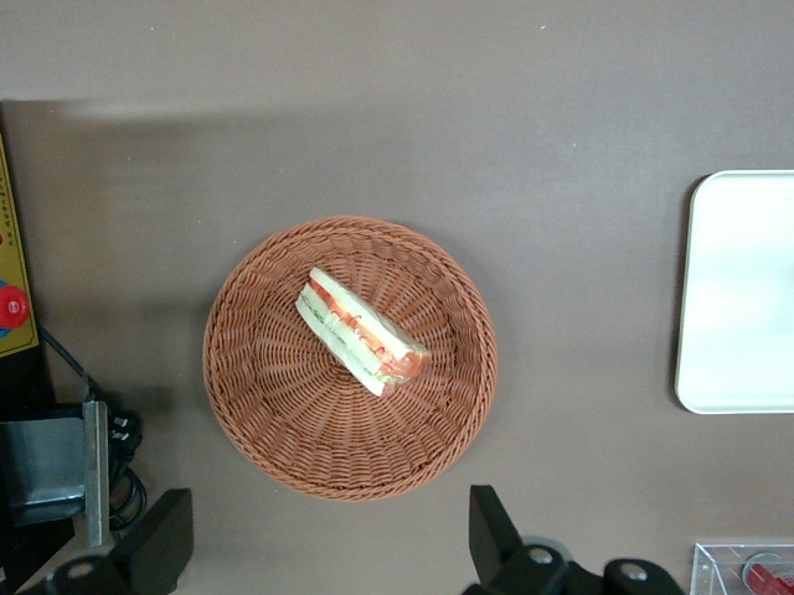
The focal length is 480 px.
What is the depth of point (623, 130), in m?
0.503
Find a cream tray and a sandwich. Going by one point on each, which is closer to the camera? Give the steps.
Cream tray: pixel (744, 298), depth ≈ 52.9 cm
Sandwich: pixel (362, 334), depth ≈ 42.1 cm
Compare the depths: 42.1 < 52.9
Closer: sandwich
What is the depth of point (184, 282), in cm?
52.3
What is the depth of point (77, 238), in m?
0.515
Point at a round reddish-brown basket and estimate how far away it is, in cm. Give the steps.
Position in the image: (248, 409)
Edges: (204, 359), (496, 359)
Size in pixels = 496 − 204 = 292 px
Real size ≈ 29.3 cm
Depth = focal length × real size / size in pixels = 480 × 29.3 / 292 = 48.2 cm
